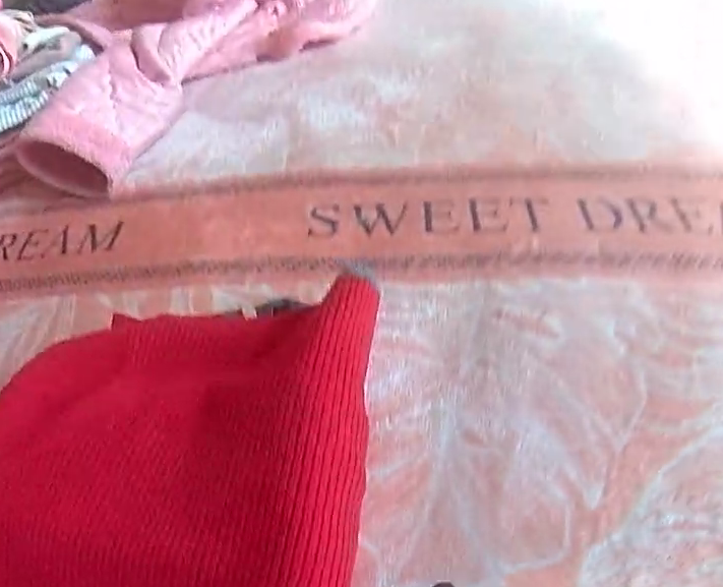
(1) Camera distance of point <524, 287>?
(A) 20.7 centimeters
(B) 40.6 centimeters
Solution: B
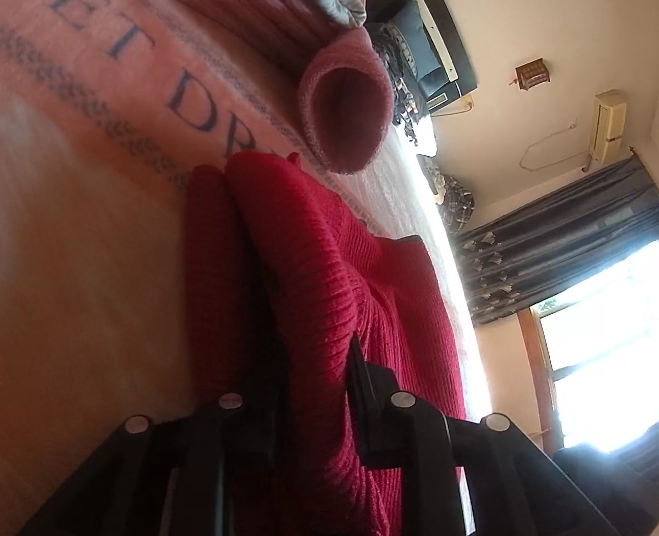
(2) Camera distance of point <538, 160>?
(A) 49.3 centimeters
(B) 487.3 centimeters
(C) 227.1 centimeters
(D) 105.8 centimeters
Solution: C
